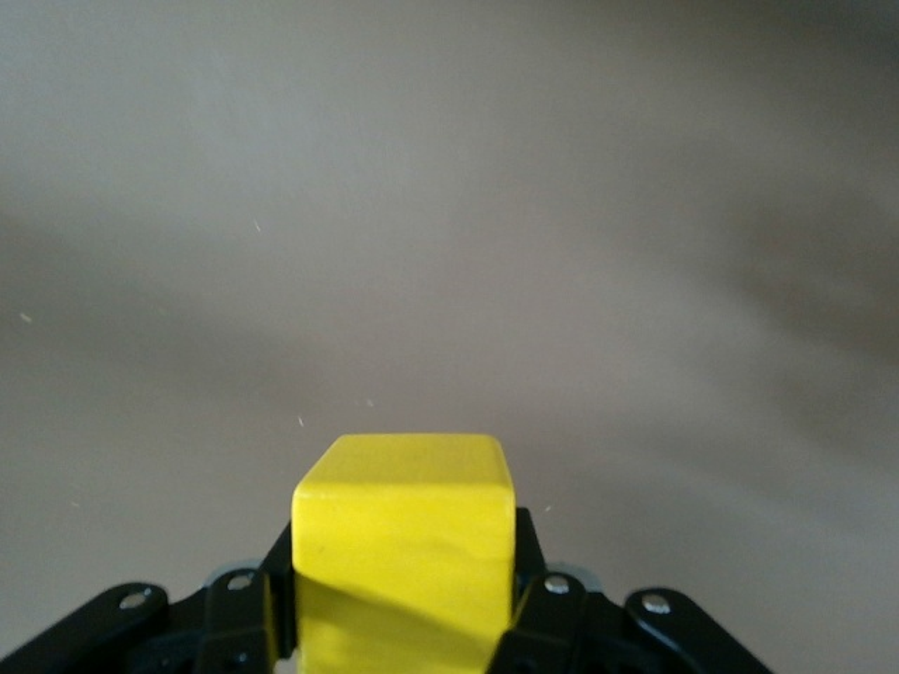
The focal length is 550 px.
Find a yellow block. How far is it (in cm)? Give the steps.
Pixel: (403, 518)
Edges: (294, 553), (513, 553)
Size in pixels = 513 - 294 = 219 px
True size ≈ 4.9 cm
Distance from the camera = focal length · true size / size in pixels = 550 · 4.9 / 219 = 12.3 cm
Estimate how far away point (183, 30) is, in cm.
36.6
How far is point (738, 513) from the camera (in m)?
0.387
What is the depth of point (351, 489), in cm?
12.2
